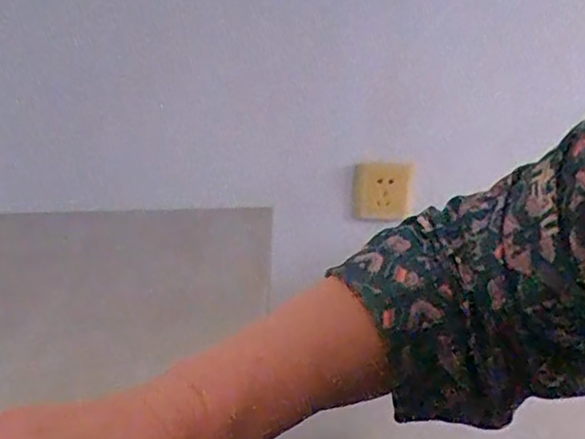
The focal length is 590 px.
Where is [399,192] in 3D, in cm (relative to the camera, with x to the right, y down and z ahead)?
(15.9, -4.0, 87.9)

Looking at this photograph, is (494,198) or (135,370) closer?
(494,198)

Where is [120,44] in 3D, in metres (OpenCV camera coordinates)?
(-0.103, -0.104, 0.352)

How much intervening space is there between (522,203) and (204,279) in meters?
0.543

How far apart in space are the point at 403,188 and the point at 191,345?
0.388 metres

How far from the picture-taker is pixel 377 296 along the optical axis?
33.1 centimetres

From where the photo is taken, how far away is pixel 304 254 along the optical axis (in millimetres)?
889

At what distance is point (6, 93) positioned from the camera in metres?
0.718

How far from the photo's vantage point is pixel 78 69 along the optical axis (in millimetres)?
496

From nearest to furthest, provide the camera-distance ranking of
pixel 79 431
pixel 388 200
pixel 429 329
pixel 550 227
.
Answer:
pixel 79 431, pixel 550 227, pixel 429 329, pixel 388 200

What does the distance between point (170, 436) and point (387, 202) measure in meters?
0.666

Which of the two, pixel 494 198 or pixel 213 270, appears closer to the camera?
pixel 494 198

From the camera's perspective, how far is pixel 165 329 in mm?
804

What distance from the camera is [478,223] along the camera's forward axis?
1.119 ft

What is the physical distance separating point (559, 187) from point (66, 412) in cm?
25.3

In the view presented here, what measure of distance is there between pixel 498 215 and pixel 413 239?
0.054m

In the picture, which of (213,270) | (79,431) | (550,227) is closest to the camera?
(79,431)

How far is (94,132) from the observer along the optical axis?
0.681m

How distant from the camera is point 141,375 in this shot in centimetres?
82.5

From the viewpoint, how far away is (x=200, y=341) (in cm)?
87.3

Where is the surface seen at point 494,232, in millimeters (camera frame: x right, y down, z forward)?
(113, 7, 330)

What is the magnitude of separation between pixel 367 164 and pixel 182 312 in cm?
32.7
